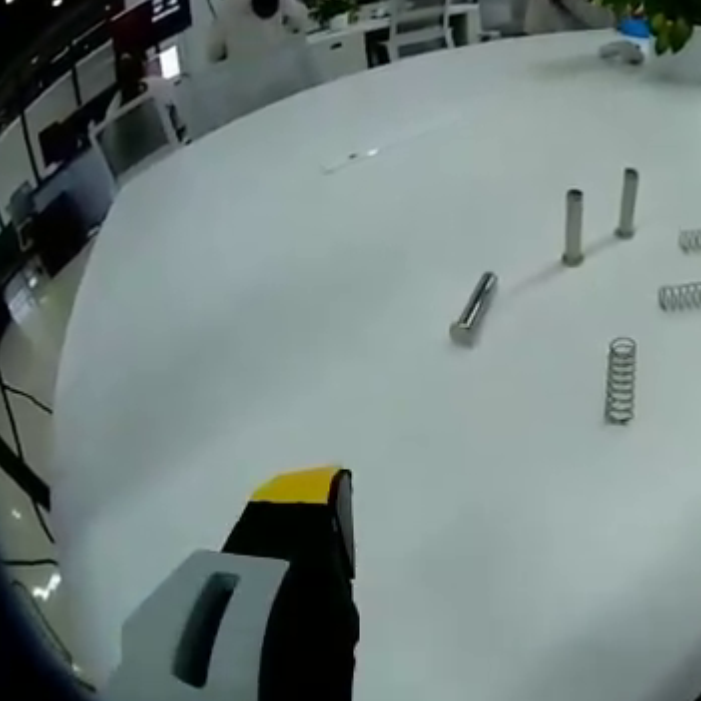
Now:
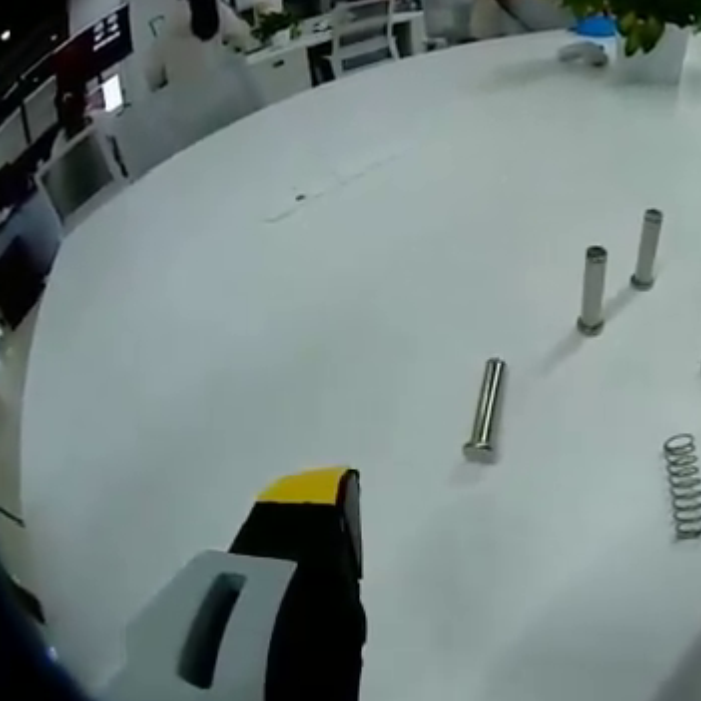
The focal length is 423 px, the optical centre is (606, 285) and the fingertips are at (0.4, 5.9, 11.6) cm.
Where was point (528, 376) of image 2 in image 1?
[514, 290]
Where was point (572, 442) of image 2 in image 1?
[538, 338]
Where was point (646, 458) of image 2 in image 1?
[595, 359]
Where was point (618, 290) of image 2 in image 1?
[600, 235]
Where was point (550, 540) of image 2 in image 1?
[504, 406]
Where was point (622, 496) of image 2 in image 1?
[568, 382]
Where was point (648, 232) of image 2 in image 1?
[627, 188]
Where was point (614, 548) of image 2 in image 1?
[553, 420]
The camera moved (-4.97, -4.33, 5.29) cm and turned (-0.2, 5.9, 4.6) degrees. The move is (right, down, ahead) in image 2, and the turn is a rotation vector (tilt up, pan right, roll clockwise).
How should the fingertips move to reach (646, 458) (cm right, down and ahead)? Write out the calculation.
In image 1: (595, 359)
Lens distortion: too large to triangulate
Estimated depth ~ 20.0 cm
Right of the camera ~ 2.0 cm
Down from the camera ~ 8.7 cm
Offset = (right, down, depth) - fingertips = (2.0, 8.7, 20.0) - (0.4, 5.9, 11.6) = (1.6, 2.8, 8.4) cm
Is that point where the fingertips would close? no
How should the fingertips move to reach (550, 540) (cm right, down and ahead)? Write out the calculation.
In image 1: (504, 406)
Lens distortion: too large to triangulate
Estimated depth ~ 16.4 cm
Right of the camera ~ -2.5 cm
Down from the camera ~ 11.4 cm
Offset = (right, down, depth) - fingertips = (-2.5, 11.4, 16.4) - (0.4, 5.9, 11.6) = (-2.9, 5.5, 4.8) cm
Is that point where the fingertips would close? no
